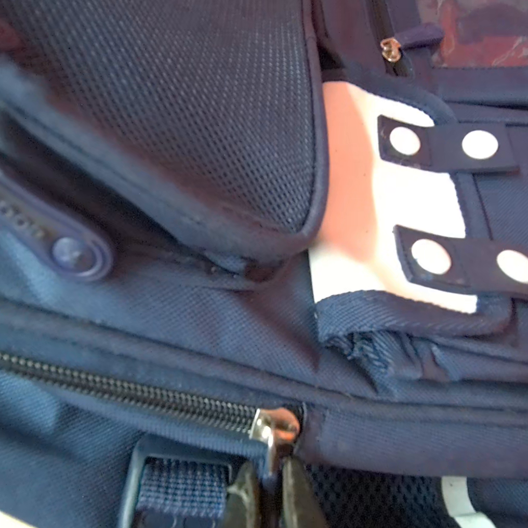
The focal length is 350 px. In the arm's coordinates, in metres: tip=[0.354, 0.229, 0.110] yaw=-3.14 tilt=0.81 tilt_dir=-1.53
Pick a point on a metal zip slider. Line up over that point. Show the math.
Metal zip slider: at (23, 211)
Where the gripper would land: (265, 478)
Offset right in the picture ≈ -0.038 m
Offset up in the picture ≈ 0.046 m
Picture right, in the arm's axes = (cos(yaw), sin(yaw)) = (cos(-3.14), sin(-3.14)) = (-1.000, -0.002)
Picture up, in the arm's axes = (-sin(yaw), cos(yaw)) = (0.002, -1.000)
Move = offset right * picture right + offset up * picture up = -0.038 * (-1.000, -0.002) + 0.046 * (0.002, -1.000) = (0.038, -0.046) m
Goal = tip + move = (0.354, 0.229) + (0.038, -0.046) = (0.392, 0.183) m
Length of the move = sqrt(0.038^2 + (-0.046)^2) = 0.060 m
Already lined up (within 0.02 m)? 0.060 >= 0.02, so no
